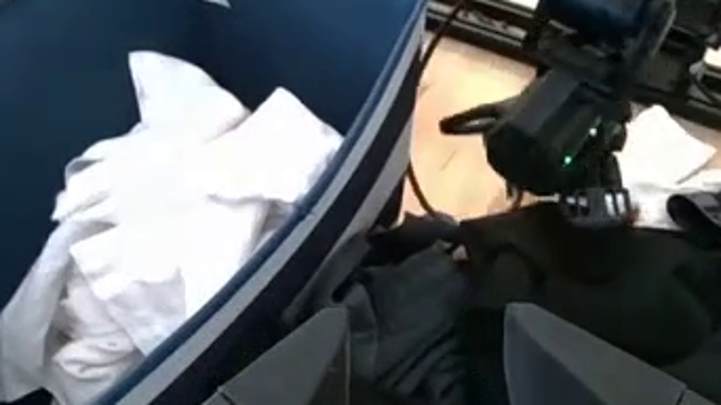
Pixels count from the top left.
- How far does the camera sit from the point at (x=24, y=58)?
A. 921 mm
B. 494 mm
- B. 494 mm
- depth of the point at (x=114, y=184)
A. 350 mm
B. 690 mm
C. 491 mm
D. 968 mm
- C. 491 mm
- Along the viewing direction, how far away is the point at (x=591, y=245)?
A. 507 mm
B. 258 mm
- A. 507 mm
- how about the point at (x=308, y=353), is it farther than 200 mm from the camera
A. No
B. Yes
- A. No
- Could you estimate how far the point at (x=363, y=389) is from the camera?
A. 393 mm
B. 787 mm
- A. 393 mm
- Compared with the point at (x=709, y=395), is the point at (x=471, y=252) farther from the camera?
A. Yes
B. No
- A. Yes
